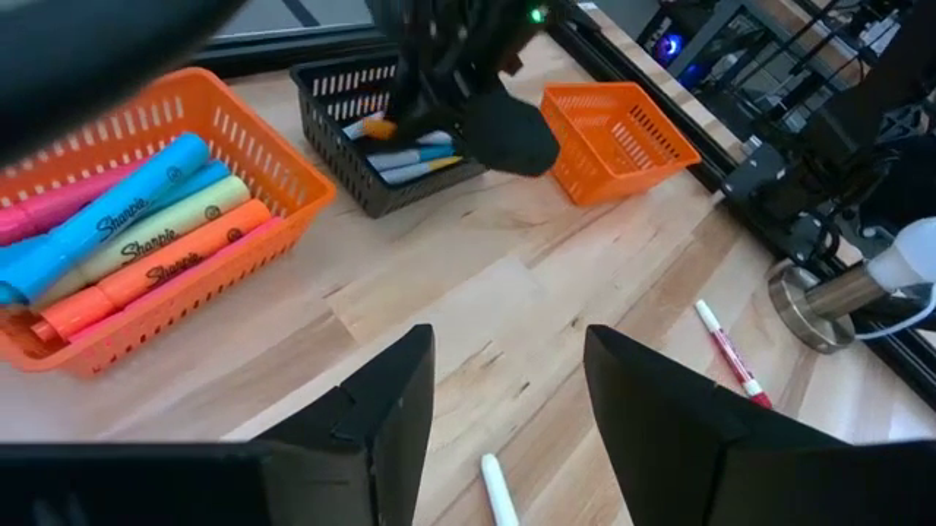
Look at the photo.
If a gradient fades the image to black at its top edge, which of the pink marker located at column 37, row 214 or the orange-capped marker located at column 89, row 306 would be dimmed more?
the pink marker
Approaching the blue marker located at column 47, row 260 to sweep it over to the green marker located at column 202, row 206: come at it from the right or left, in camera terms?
left
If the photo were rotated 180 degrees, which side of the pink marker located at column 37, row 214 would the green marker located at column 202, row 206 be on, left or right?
left
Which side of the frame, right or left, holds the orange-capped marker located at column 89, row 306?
left
